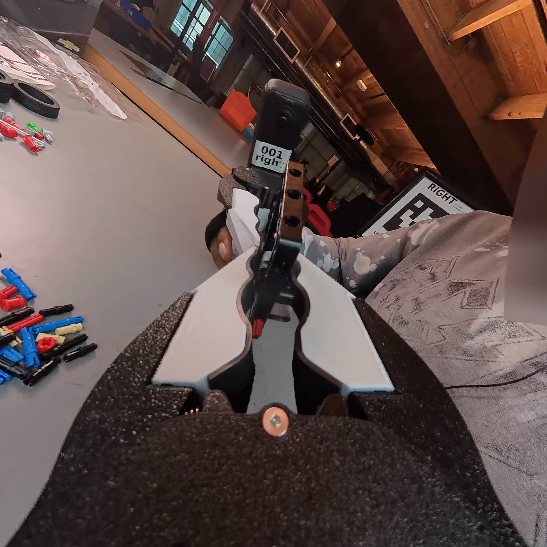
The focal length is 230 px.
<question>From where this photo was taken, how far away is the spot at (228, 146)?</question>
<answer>Close to 90 centimeters.</answer>
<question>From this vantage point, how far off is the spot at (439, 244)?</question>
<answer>Looks like 35 centimeters.</answer>
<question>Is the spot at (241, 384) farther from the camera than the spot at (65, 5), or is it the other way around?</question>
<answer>The farther one is the spot at (65, 5).</answer>
